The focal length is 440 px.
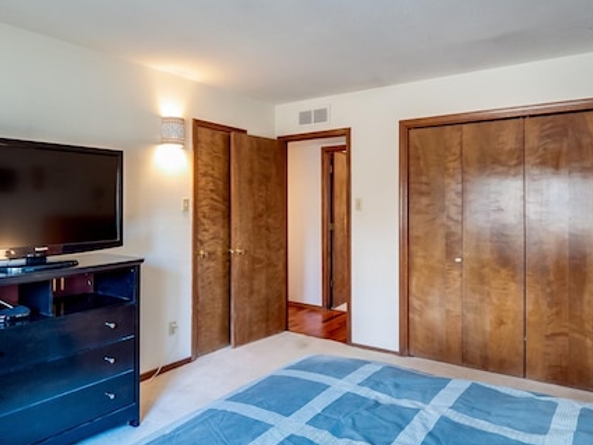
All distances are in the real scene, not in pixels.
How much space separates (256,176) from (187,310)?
56.1 inches

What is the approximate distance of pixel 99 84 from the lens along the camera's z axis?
118 inches

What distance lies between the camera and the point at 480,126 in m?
3.63

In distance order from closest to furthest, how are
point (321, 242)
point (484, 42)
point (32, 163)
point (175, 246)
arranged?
point (32, 163) → point (484, 42) → point (175, 246) → point (321, 242)

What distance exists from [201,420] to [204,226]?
2.52m

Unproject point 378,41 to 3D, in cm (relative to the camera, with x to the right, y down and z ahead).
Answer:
(53, -119, 287)

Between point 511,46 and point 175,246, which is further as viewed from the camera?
point 175,246

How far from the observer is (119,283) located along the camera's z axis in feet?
8.71

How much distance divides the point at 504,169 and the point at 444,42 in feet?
3.87

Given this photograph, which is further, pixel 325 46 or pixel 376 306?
pixel 376 306

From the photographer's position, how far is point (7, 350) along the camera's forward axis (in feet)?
6.69

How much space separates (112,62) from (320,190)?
3250mm

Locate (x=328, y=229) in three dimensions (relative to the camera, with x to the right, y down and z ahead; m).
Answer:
(0.40, 0.08, 5.79)

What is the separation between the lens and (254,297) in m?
4.33

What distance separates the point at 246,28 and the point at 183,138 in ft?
3.80

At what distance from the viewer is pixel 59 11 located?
2316 millimetres

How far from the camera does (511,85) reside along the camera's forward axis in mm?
3476

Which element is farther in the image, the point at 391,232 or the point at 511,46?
the point at 391,232

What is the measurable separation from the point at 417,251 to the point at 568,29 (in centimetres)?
196

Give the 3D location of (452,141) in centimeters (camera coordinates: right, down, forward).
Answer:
(130, -68, 375)

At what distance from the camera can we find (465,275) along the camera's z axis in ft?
12.3

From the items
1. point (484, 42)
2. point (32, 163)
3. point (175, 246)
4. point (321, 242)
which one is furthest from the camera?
point (321, 242)

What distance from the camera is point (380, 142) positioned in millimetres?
4084
